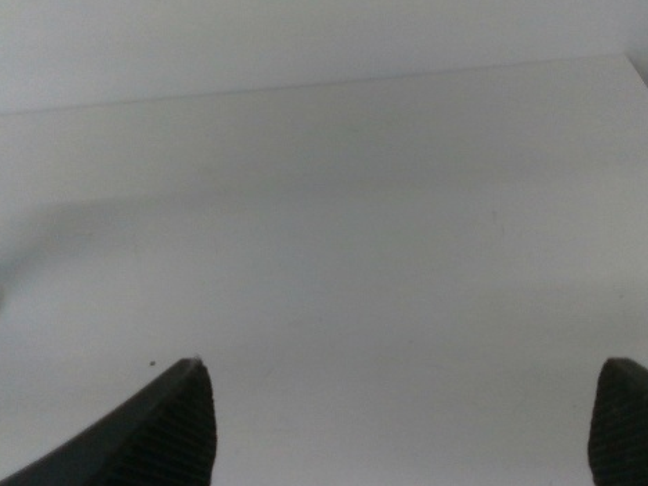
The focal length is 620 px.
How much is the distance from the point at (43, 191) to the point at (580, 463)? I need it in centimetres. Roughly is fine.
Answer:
48 centimetres
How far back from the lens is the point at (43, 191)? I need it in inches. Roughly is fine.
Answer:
22 inches
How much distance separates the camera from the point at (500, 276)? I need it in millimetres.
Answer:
386 millimetres
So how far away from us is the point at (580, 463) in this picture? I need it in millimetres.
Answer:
282 millimetres
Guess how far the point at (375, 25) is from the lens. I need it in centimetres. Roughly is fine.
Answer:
59 centimetres
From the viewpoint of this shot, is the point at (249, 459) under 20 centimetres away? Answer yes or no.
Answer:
No
